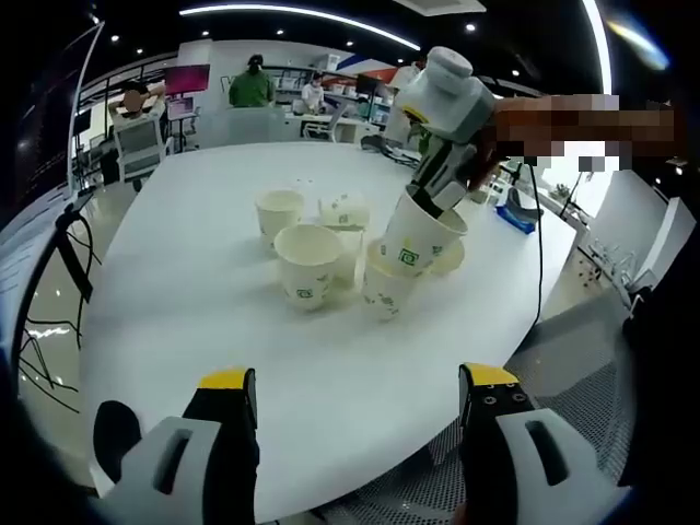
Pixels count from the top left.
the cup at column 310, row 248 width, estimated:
5.8 cm.
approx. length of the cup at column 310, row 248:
9.2 cm.
